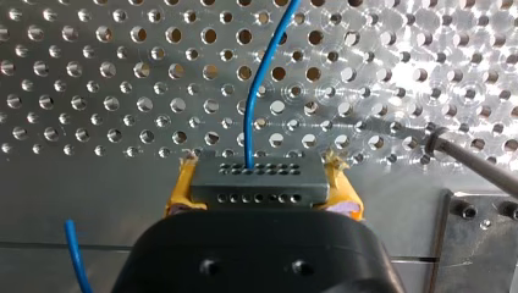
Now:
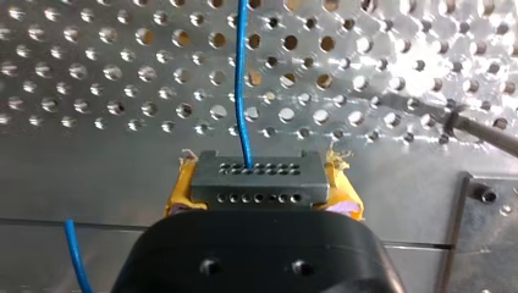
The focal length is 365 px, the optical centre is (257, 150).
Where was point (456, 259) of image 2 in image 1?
[440, 271]
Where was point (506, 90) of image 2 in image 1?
[483, 114]
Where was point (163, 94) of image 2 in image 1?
[159, 122]
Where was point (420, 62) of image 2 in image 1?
[401, 89]
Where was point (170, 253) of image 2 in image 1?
on the gripper
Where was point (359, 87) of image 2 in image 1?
[344, 113]
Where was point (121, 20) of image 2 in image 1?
[120, 55]
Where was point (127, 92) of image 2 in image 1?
[125, 121]
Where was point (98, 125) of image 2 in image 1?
[97, 152]
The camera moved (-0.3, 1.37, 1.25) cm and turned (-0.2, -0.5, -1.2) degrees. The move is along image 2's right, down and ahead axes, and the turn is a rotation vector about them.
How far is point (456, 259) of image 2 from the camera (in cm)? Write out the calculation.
Match in image 1: (440, 271)
Lens distortion: small
Without the rotation = (440, 271) rotated by (0.2, 0.5, 1.2) degrees = (441, 274)
Disparity in x = 441 - 456 = -15 px
Pixels from centre = 441 - 257 = 184 px
Depth = (focal length * move right - pixels from centre * move ahead) / disparity = (365 * (-0.3) - 184 * 1.25) / (-15) = (-109.5 - 230) / (-15) = -339.5 / (-15) = 22.6 cm
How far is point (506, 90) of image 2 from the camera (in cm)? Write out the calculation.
Match in image 1: (483, 114)
Lens distortion: small
Without the rotation = (483, 114) rotated by (0.2, 0.5, 1.2) degrees = (488, 117)
Disparity in y = 117 - 90 = 27 px
Pixels from centre = 117 - 150 = -33 px
Depth = (focal length * move down - pixels from centre * move ahead) / disparity = (365 * 1.37 - (-33) * 1.25) / 27 = (500.05 - (-41.25)) / 27 = 541.3 / 27 = 20.0 cm
